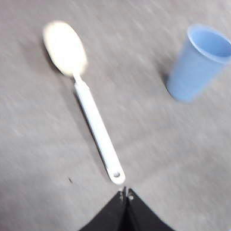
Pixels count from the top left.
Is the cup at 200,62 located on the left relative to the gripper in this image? nope
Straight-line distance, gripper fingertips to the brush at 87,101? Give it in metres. 0.28
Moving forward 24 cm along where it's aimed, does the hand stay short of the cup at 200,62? yep
